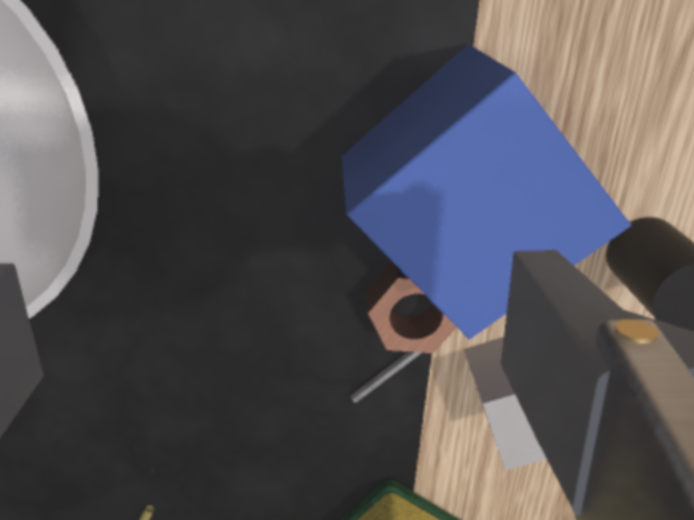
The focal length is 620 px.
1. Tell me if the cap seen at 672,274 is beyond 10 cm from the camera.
yes
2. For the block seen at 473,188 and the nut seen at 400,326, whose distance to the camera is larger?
The nut, I'd say.
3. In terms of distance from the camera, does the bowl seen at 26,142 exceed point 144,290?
no
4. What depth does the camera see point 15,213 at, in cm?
Somewhere near 17.9 cm.
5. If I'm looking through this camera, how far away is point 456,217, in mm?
The camera is 140 mm from point 456,217.
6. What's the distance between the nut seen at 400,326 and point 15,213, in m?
That's roughly 0.122 m.
